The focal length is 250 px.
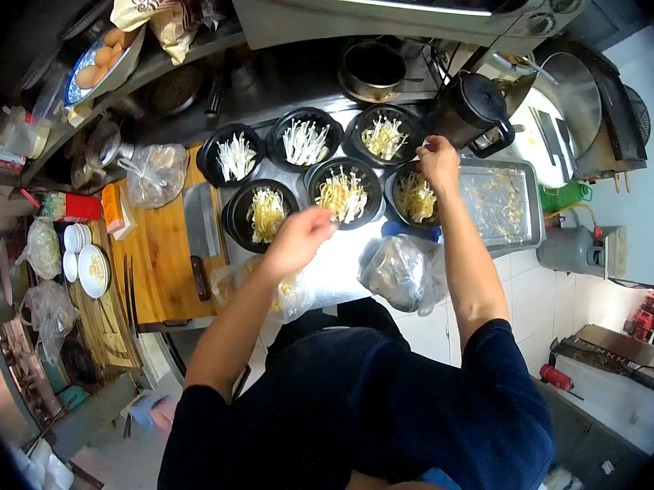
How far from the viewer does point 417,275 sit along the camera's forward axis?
1.663 ft

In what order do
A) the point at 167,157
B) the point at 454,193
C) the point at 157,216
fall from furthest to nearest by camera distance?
the point at 157,216 > the point at 167,157 > the point at 454,193

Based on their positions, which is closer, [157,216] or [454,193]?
[454,193]

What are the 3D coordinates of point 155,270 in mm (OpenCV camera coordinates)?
(-505, 79, 615)

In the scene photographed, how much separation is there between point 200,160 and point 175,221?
0.185 m

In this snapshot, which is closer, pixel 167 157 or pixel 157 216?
pixel 167 157

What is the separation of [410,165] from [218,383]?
0.645 metres

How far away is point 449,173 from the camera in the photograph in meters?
0.417

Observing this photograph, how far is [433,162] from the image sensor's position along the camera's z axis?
0.430m

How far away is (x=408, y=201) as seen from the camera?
611 mm

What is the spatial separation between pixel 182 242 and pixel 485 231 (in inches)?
35.04

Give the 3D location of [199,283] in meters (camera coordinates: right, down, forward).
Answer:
(-0.338, 0.103, 0.600)

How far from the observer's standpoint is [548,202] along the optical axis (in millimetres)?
1330

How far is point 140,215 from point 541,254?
2.542 meters

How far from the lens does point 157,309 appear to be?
0.618m

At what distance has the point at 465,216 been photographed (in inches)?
15.73

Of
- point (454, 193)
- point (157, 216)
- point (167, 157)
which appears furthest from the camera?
point (157, 216)

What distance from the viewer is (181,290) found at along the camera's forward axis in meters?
0.615

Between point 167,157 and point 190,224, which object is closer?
point 167,157

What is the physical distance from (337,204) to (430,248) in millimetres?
244

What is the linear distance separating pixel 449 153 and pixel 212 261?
2.013ft

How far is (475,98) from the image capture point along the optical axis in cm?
41.2

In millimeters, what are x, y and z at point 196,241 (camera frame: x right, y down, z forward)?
(-355, -7, 617)
